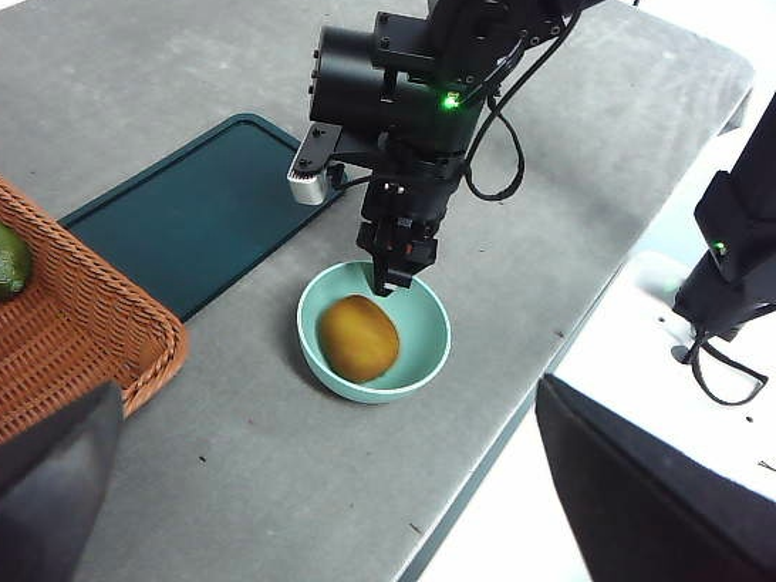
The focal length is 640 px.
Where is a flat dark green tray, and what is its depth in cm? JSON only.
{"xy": [195, 205], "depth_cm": 63.1}
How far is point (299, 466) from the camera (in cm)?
47.4
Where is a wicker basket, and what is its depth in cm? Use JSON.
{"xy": [39, 353], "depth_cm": 50.5}
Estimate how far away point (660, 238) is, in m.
0.660
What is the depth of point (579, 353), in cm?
55.9
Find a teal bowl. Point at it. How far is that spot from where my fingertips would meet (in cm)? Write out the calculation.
Where the fingertips would meet: pixel (337, 396), depth ≈ 12.3 cm
Teal bowl: pixel (424, 356), depth ≈ 50.9 cm
Forward = object depth − fingertip depth = 50.9 − 12.3 = 38.6 cm
Right of the fingertips ≈ 7.2 cm
Down from the fingertips ≈ 6.1 cm
Total distance = √(forward² + right² + down²) = √(38.6² + 7.2² + 6.1²) = 39.7 cm
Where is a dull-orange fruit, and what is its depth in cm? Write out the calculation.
Pixel: (360, 336)
Edges: (330, 307), (384, 372)
Span in pixels = √((384 − 330)² + (372 − 307)²) = 85 px
Actual span ≈ 6.6 cm
Depth = focal length × actual span / span in pixels = 640 × 6.6 / 85 = 49.7 cm
